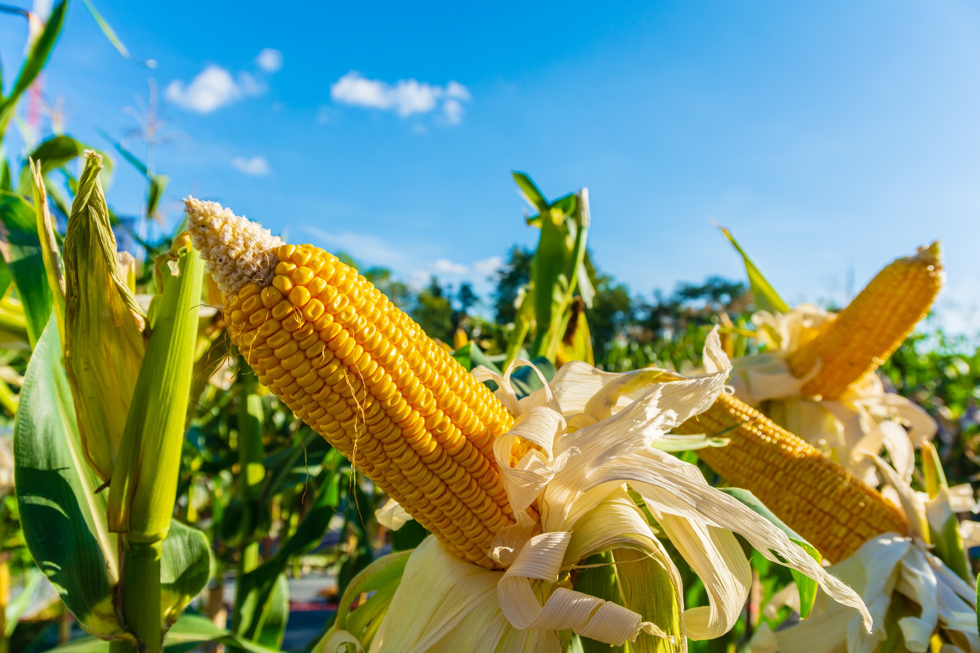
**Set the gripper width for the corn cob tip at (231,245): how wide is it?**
approx. 0.024 metres

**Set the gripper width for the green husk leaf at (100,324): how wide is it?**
approx. 0.035 metres

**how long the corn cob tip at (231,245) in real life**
approx. 0.042 metres

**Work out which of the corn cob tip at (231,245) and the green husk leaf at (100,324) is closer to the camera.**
the corn cob tip

